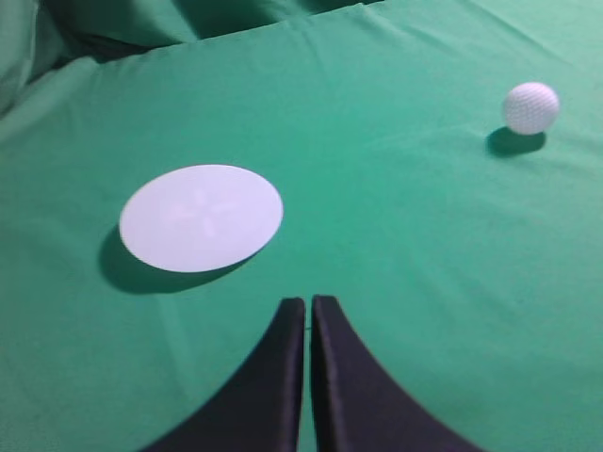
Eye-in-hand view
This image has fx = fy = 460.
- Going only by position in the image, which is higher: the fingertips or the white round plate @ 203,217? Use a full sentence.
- The white round plate @ 203,217 is higher in the image.
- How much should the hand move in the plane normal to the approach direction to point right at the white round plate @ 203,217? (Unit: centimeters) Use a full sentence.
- The alignment correction needed for the white round plate @ 203,217 in gripper coordinates is 7.8 cm to the left and 5.7 cm down.
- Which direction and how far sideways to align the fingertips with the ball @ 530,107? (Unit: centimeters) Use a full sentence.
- I need to move sideways to line up with the ball @ 530,107, and the move is 17.0 cm to the right.
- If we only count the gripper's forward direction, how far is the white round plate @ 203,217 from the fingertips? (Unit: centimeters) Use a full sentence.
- For the fingertips to be even with the white round plate @ 203,217, the arm must advance 22.3 cm.
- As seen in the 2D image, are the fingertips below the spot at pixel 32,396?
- No.
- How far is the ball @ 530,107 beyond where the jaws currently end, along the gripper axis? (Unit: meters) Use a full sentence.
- The forward offset of the ball @ 530,107 from the gripper's fingertips along the tool axis is 0.259 m.
